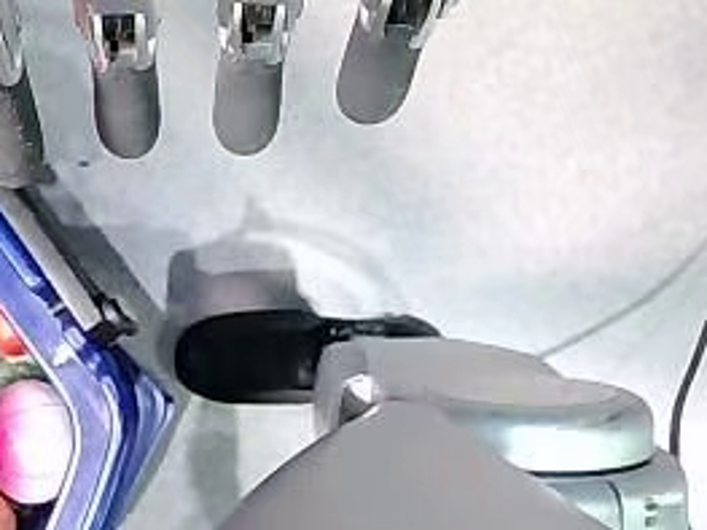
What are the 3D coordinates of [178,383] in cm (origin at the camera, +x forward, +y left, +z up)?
(64.2, 13.5, -9.2)

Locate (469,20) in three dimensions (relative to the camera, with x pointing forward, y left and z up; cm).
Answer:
(67.1, -7.9, 17.7)

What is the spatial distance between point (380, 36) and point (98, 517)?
0.217 meters

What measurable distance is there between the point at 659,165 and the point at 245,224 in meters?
0.299

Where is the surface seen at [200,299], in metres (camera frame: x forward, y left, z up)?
(0.660, 0.121, -0.027)

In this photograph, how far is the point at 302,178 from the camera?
667 millimetres

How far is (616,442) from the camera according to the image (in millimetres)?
299

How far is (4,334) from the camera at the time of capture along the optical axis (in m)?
0.459

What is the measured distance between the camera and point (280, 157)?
666 millimetres

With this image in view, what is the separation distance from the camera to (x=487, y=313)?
667mm

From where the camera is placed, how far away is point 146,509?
639 mm

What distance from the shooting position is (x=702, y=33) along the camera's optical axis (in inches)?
26.67

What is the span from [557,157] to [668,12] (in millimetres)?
122

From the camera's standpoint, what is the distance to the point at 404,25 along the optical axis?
0.556 feet

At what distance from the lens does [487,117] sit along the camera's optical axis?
2.204 ft
